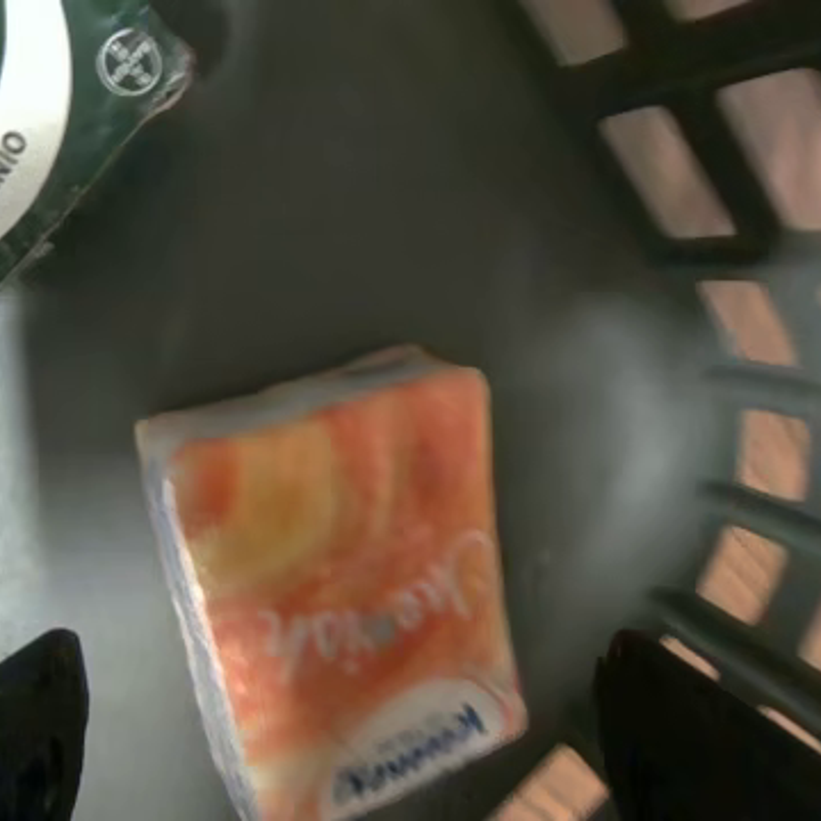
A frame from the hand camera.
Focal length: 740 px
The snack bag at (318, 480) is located 2.9 centimeters from the end effector's fingertips.
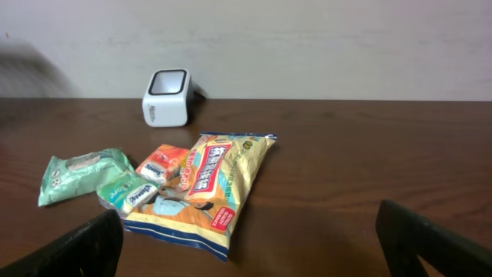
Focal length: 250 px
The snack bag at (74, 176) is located 32.7 centimeters from the end effector's fingertips.
